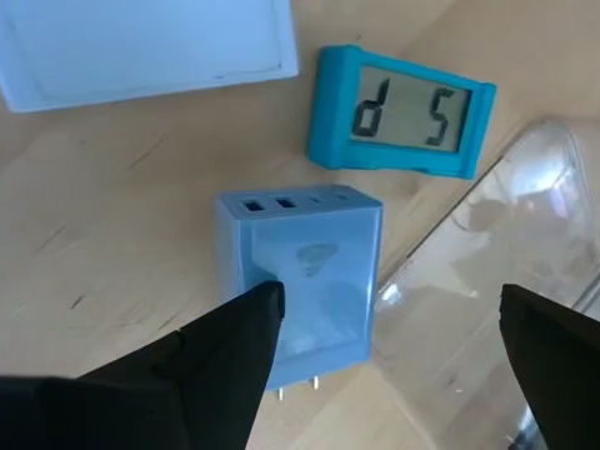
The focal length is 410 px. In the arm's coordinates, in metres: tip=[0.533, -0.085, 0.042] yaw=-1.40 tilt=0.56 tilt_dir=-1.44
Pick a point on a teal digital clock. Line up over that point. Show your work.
Teal digital clock: at (403, 113)
Spot straight below the gripper: (360, 279)
Offset right in the picture ≈ 0.026 m
Offset up in the picture ≈ 0.045 m
Picture right, in the arm's axes = (cos(yaw), sin(yaw)) = (cos(-1.40), sin(-1.40)) = (0.170, -0.985)
Picture up, in the arm's axes = (-sin(yaw), cos(yaw)) = (0.985, 0.170)
Move = offset right · picture right + offset up · picture up = 0.026 · (0.170, -0.985) + 0.045 · (0.985, 0.170) = (0.049, -0.018) m
Target = tip + move = (0.533, -0.085) + (0.049, -0.018) = (0.582, -0.103) m
Length of the move = √(0.049² + (-0.018)²) = 0.052 m
Lined up before the move (within 0.02 m)? 0.052 ≥ 0.02, so no
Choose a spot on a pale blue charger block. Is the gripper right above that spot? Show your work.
Pale blue charger block: at (303, 281)
Spot straight below the gripper: (360, 279)
Offset right in the picture ≈ -0.020 m
Offset up in the picture ≈ 0.004 m
Picture right, in the arm's axes = (cos(yaw), sin(yaw)) = (cos(-1.40), sin(-1.40)) = (0.170, -0.985)
Picture up, in the arm's axes = (-sin(yaw), cos(yaw)) = (0.985, 0.170)
Move = offset right · picture right + offset up · picture up = -0.020 · (0.170, -0.985) + 0.004 · (0.985, 0.170) = (0.001, 0.020) m
Target = tip + move = (0.533, -0.085) + (0.001, 0.020) = (0.534, -0.065) m
Length of the move = √(0.001² + 0.020²) = 0.02002 m
Lined up (within 0.02 m)? 0.02002 ≥ 0.02, so no
